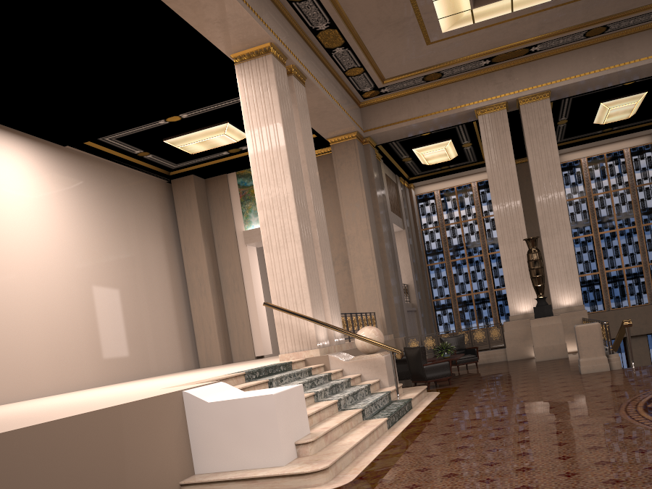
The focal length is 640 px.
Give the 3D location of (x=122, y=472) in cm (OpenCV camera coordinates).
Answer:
(-162, 180, 485)

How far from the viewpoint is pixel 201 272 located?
1784 centimetres

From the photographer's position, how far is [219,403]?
19.1 ft

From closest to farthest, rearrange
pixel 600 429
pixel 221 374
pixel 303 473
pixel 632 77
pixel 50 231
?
pixel 303 473 < pixel 600 429 < pixel 221 374 < pixel 50 231 < pixel 632 77

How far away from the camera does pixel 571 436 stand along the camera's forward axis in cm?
570

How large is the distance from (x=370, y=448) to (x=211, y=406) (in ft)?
6.01

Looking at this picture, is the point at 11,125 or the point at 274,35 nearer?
the point at 274,35

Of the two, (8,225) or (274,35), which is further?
(8,225)

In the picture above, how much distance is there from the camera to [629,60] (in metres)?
15.6

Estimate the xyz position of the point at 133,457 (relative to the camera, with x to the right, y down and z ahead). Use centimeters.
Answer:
(-158, 174, 503)

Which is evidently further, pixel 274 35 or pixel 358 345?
pixel 274 35

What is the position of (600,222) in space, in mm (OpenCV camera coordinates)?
(9451, -719, 22439)

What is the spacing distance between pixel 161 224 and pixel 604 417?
1372cm

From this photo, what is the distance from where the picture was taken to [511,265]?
16075 mm

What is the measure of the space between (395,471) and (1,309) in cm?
910

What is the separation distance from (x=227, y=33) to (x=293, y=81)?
6.11 ft

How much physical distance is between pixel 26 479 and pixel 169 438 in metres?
1.73

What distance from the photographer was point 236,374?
808 cm

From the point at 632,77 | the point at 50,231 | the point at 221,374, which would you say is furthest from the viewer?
the point at 632,77

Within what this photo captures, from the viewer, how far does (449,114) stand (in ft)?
55.0

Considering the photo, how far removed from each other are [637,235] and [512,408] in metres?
16.5

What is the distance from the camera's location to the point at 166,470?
5.42 meters

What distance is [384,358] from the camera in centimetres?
1028
